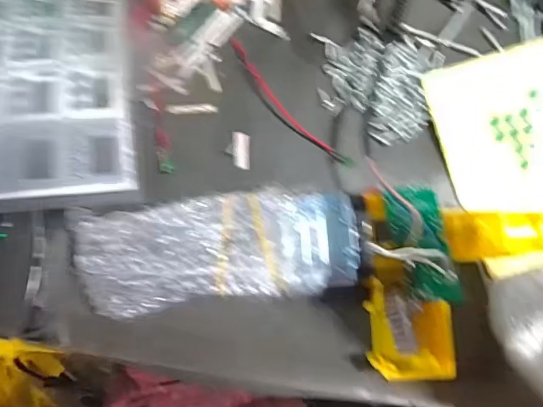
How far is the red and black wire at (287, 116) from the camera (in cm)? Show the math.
Opposite edges: (230, 42), (343, 164)
Actual size: about 12.2 cm
Apparent size = sqrt((343 - 230)^2 + (164 - 42)^2) = 166 px
Focal length: about 450 px
Depth = focal length * actual size / apparent size = 450 * 12.2 / 166 = 33.1 cm
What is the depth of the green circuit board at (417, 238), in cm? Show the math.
Opposite edges: (404, 186), (434, 300)
Actual size: about 7.6 cm
Apparent size = sqrt((434 - 404)^2 + (300 - 186)^2) = 118 px
Depth = focal length * actual size / apparent size = 450 * 7.6 / 118 = 29.0 cm
